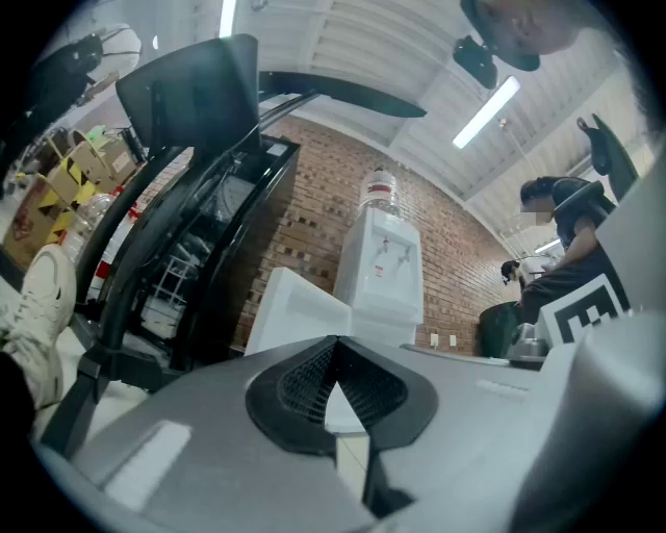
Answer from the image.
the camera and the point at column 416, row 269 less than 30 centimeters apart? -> no
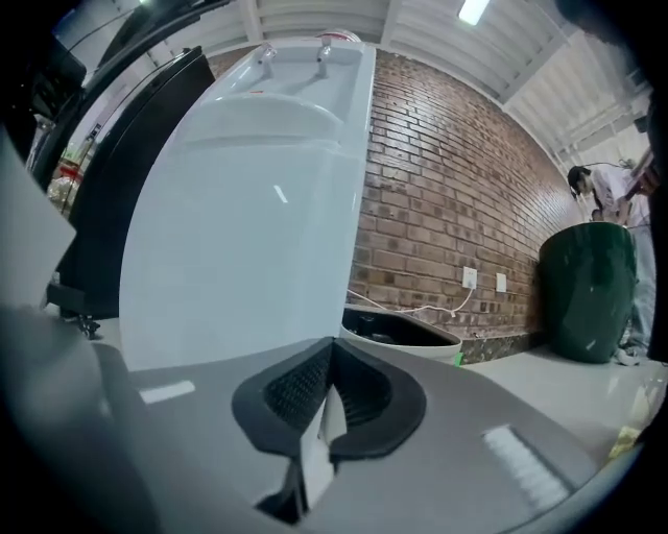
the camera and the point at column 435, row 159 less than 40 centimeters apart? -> no
